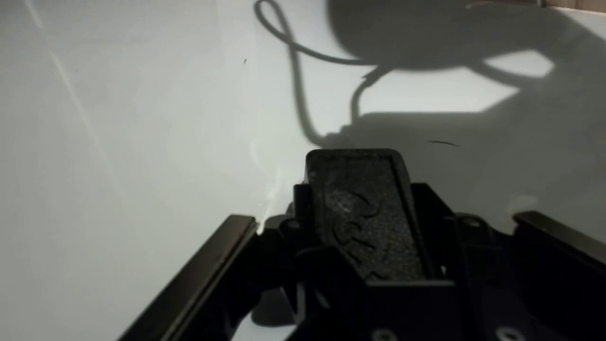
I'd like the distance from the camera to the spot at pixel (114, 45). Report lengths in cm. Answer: 36.3 cm
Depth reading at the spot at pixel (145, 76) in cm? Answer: 33.5 cm
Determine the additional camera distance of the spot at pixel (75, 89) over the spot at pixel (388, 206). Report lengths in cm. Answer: 17.6 cm
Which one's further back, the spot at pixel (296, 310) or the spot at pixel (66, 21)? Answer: The spot at pixel (66, 21)
